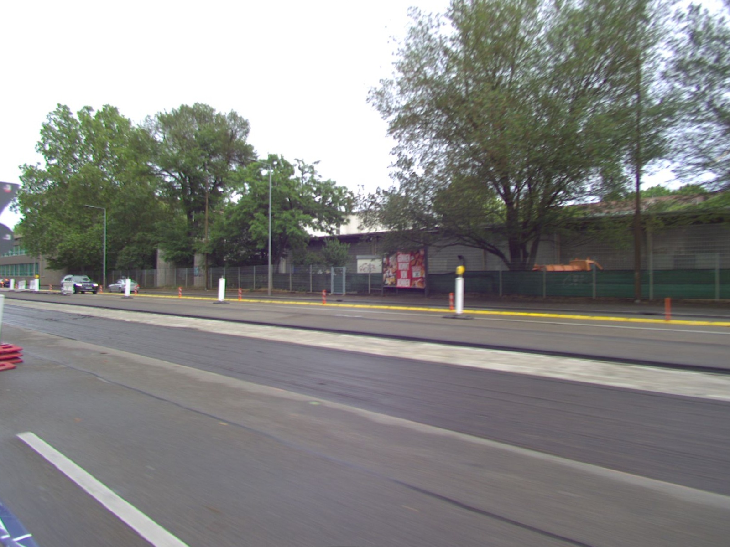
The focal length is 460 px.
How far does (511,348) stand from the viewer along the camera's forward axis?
29.2 feet

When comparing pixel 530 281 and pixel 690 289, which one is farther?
pixel 530 281

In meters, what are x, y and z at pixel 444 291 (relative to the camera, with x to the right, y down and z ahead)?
(5.14, 1.17, 29.84)

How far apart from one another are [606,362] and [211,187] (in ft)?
173

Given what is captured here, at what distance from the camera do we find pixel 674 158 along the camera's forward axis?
69.4ft

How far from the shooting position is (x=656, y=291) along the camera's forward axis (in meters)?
22.7

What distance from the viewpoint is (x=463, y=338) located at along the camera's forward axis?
10.0 meters

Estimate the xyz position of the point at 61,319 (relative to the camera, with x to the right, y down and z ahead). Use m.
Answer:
(-12.12, 1.78, 17.69)

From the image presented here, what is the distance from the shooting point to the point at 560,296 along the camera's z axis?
25.4 meters

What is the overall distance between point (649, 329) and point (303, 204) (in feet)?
99.4

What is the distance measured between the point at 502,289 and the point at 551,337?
58.8 feet

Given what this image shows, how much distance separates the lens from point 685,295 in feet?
72.0

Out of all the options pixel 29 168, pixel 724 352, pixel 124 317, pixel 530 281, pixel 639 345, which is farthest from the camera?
pixel 29 168

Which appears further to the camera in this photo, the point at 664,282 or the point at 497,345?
the point at 664,282

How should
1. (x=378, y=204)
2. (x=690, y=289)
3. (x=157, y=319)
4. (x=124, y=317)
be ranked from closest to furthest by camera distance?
1. (x=157, y=319)
2. (x=124, y=317)
3. (x=690, y=289)
4. (x=378, y=204)

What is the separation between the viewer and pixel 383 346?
9.87 m

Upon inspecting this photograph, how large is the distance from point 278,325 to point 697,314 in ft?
54.4

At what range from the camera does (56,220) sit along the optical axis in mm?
62781

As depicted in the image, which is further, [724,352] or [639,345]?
[639,345]

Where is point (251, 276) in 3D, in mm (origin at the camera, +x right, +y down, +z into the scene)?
(-11759, 321, 46574)

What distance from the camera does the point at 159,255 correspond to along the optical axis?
56.2m

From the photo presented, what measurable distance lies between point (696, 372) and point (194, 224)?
174 ft

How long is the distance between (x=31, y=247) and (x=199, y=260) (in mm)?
36198
